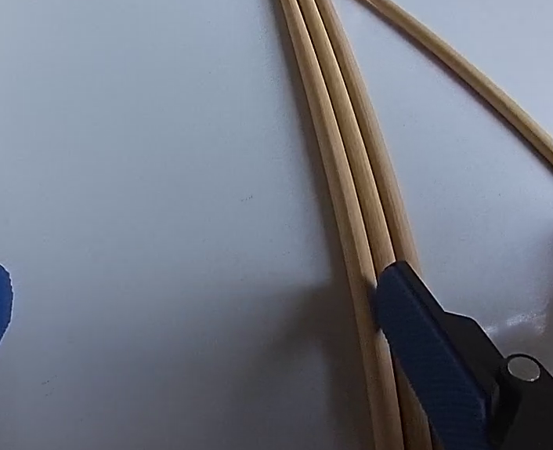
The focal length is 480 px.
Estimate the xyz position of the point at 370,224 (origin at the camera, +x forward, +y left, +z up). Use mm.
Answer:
(138, -27, 0)

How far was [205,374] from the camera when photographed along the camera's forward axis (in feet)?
0.395

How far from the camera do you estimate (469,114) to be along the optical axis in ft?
0.543

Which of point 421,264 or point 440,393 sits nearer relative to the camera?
point 440,393

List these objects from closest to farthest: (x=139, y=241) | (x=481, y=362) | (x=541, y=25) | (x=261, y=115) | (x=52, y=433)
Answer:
(x=481, y=362) → (x=52, y=433) → (x=139, y=241) → (x=261, y=115) → (x=541, y=25)

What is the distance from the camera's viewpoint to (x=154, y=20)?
0.159 meters

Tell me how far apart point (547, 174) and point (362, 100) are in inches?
3.12

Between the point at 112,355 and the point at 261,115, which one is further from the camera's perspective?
the point at 261,115

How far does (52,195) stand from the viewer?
13.0cm

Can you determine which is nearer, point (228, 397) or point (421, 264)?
point (228, 397)

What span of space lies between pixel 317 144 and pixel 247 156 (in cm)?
2.3

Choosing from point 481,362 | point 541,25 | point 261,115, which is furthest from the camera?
point 541,25

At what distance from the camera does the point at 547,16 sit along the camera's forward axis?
0.653 feet

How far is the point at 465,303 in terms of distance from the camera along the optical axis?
139 millimetres

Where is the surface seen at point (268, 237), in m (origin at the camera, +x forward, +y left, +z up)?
(0.137, 0.002, -0.004)

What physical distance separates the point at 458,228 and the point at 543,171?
5.0 centimetres

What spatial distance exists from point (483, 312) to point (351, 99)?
81mm

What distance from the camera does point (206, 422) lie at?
0.116 metres

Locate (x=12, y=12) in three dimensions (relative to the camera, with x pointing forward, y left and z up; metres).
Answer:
(0.151, 0.100, 0.079)

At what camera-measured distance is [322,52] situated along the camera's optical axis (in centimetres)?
15.9

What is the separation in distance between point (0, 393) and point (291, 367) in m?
0.077

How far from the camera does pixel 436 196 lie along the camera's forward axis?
0.493 feet

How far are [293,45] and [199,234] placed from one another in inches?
3.02
